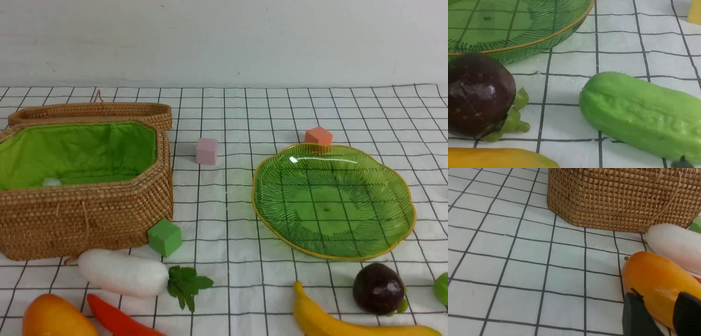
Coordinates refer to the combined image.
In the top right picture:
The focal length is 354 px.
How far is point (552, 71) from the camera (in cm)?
34.2
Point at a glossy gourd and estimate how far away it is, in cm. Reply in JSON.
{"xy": [660, 117], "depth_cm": 24.3}
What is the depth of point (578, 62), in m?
0.354
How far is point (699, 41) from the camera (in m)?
0.385
